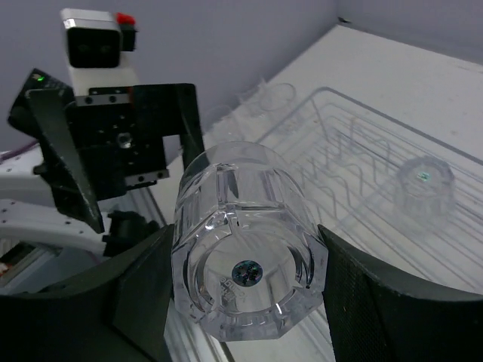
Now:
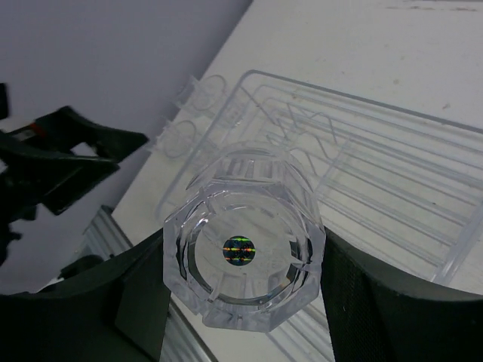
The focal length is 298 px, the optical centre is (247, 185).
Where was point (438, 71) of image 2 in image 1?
out of view
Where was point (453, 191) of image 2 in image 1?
out of view
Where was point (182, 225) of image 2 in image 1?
moved
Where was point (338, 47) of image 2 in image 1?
[407, 89]
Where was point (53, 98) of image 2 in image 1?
[142, 62]
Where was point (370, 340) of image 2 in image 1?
on the gripper
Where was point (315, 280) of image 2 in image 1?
moved
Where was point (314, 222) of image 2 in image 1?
moved
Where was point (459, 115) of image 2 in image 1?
out of view
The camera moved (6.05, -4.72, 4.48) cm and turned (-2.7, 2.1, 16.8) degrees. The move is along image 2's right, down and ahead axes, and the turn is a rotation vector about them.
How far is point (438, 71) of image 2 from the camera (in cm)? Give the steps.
In image 1: out of view, so can't triangulate
Depth by eye ~ 44.8 cm
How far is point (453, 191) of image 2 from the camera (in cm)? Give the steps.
In image 1: out of view, so can't triangulate
Depth by eye ~ 38.2 cm
